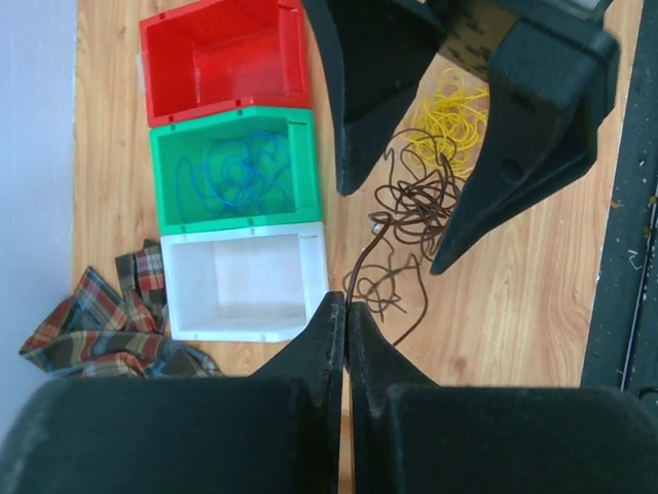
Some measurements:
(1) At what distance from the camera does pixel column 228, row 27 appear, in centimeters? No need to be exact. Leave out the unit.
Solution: 51
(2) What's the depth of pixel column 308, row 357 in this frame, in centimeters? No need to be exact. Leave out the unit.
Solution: 9
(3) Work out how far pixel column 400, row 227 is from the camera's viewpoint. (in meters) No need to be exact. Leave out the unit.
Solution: 0.48
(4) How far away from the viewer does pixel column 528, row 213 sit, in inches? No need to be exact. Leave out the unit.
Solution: 17
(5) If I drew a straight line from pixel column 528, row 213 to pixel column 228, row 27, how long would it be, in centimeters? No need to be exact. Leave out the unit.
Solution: 39
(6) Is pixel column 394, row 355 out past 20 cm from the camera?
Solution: No.
